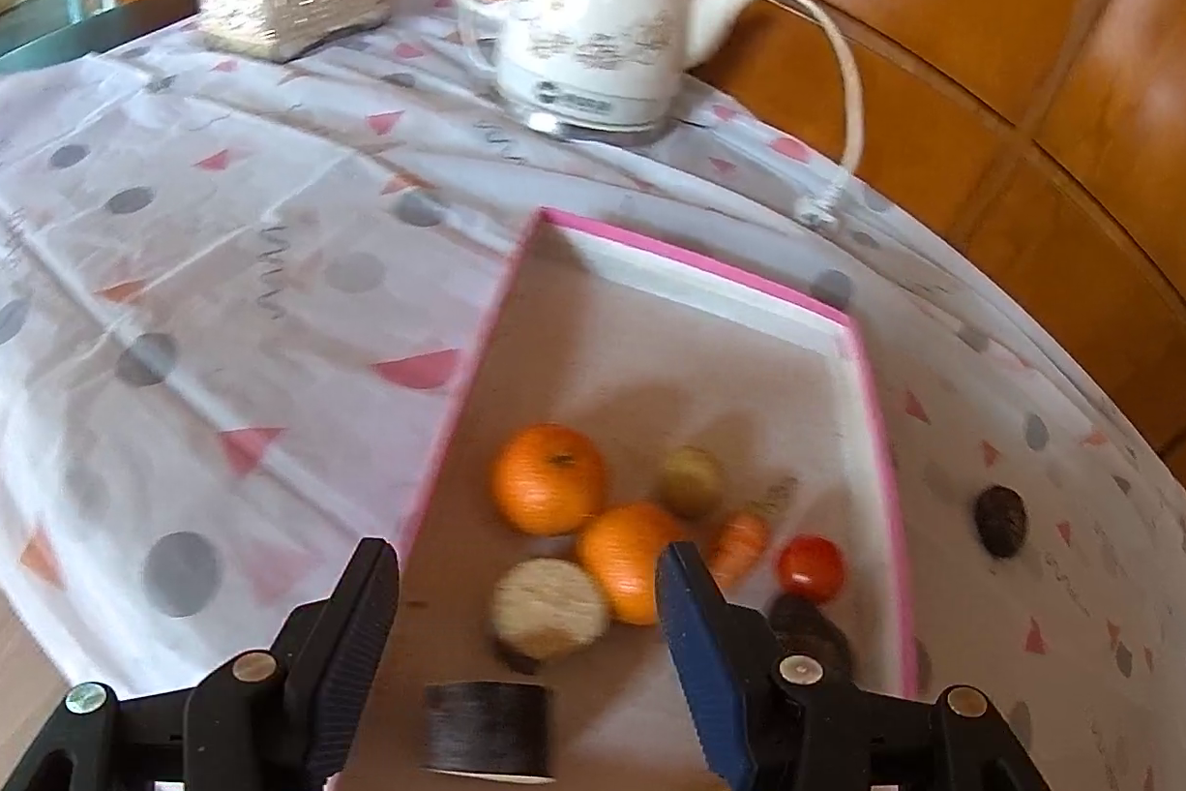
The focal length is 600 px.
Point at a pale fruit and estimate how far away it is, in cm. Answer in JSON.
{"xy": [693, 473], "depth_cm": 21.7}
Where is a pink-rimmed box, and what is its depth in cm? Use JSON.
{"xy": [628, 338], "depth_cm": 28.4}
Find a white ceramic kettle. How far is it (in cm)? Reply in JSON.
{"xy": [602, 23], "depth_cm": 34.9}
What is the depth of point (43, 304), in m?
0.224
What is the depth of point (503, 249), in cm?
31.2
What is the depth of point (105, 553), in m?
0.172
